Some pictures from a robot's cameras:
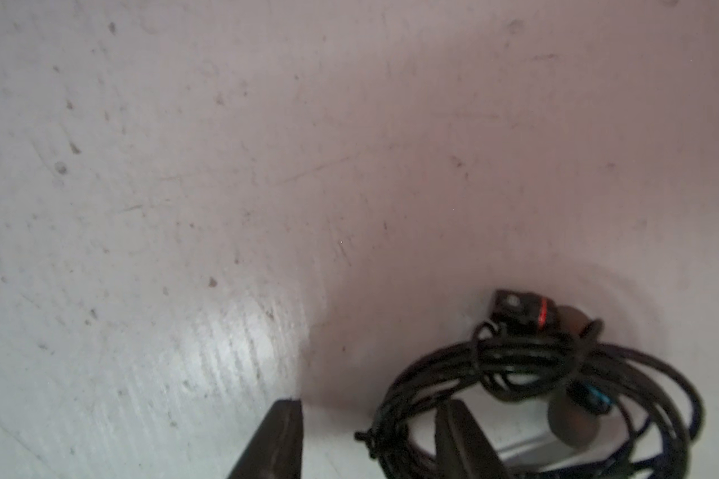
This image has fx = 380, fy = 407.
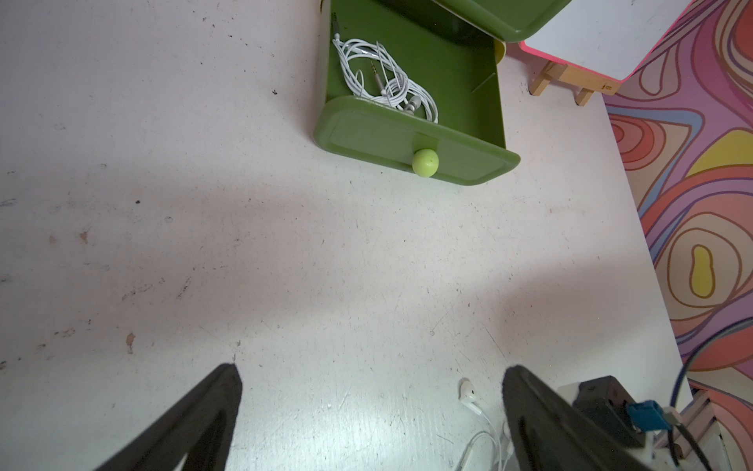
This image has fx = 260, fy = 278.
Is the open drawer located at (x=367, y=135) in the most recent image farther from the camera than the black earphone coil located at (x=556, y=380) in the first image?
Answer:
yes
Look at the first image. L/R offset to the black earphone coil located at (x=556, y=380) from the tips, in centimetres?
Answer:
right by 4.2
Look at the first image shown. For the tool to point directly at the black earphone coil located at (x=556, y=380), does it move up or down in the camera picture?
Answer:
up
